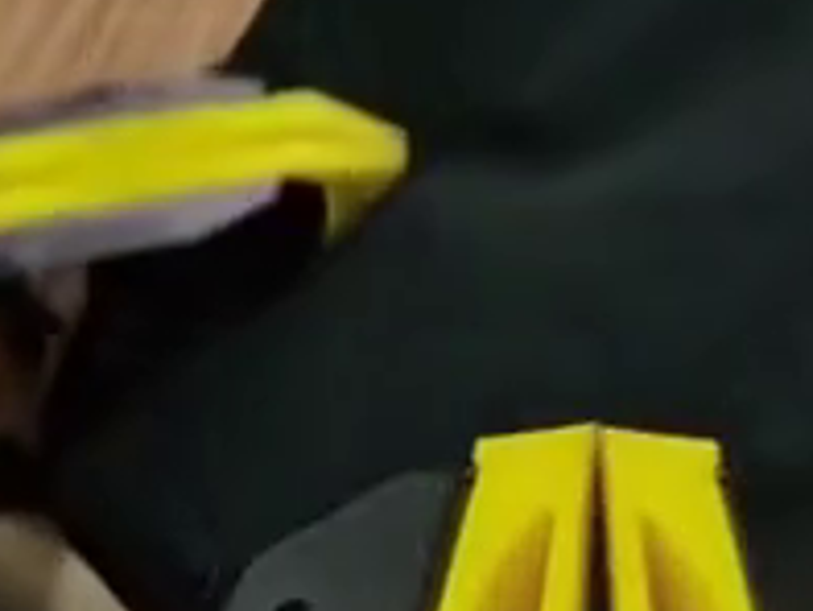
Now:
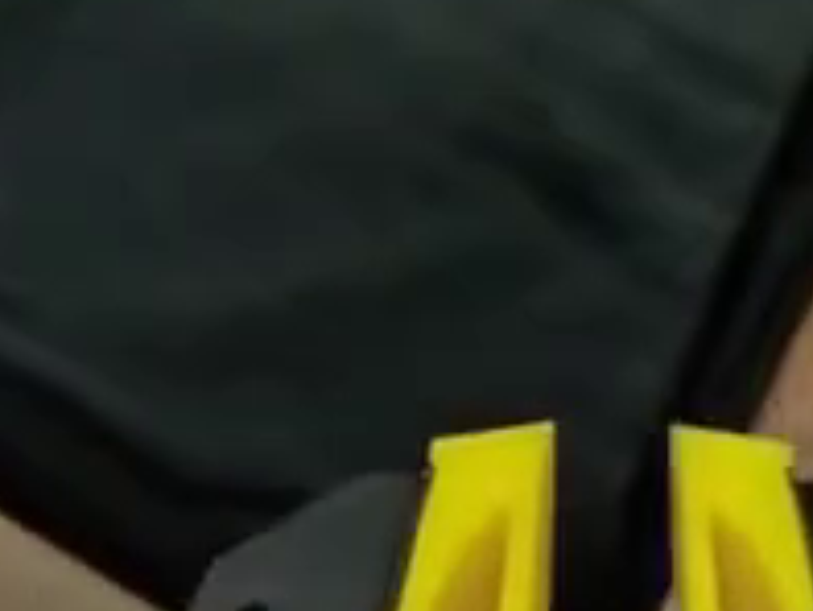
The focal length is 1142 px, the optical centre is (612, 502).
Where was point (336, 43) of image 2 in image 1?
[564, 286]
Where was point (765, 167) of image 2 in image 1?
out of view
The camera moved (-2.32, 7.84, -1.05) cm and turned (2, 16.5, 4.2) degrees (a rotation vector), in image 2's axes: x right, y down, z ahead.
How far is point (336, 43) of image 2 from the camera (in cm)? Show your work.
Match in image 1: (564, 286)
Lens distortion: too large to triangulate
Estimated depth: about 27.7 cm
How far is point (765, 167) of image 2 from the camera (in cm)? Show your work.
Match in image 1: out of view, so can't triangulate
Estimated depth: about 24.6 cm
